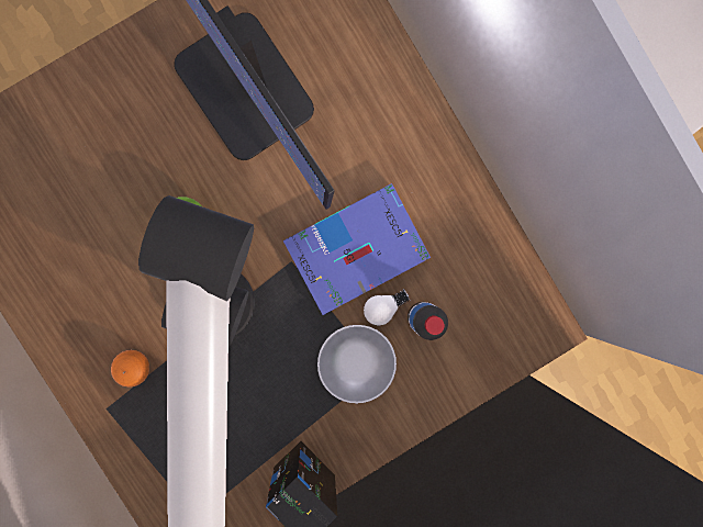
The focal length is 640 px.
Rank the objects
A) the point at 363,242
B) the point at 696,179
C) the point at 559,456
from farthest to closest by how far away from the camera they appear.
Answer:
the point at 559,456 → the point at 363,242 → the point at 696,179

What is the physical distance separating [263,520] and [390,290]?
0.476 meters

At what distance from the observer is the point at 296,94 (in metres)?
1.119

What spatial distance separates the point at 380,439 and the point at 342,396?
12.0 centimetres

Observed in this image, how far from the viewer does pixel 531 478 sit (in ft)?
4.533

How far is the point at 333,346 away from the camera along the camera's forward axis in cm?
112.9

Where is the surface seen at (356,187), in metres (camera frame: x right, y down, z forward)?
(0.009, -0.137, 1.139)

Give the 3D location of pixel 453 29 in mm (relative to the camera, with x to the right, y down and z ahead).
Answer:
(156, -359, 974)

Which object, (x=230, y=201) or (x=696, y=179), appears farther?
(x=230, y=201)

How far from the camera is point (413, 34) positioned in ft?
3.810

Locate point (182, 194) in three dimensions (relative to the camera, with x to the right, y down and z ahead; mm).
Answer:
(-298, -121, 1124)

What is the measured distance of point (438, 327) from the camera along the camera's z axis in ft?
3.394

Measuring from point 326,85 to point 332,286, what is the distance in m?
0.358

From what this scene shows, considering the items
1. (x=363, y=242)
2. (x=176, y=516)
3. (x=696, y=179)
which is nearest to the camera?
(x=696, y=179)

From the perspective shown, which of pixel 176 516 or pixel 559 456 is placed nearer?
pixel 176 516

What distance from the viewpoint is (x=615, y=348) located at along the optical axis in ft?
6.966

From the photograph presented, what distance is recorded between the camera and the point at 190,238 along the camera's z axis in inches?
28.30

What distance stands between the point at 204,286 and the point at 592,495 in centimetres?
88.0

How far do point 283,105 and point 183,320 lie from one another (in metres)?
0.510

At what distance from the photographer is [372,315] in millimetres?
1098

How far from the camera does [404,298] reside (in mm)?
1113

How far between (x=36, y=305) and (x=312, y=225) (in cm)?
50.5

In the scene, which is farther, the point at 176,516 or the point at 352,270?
the point at 352,270
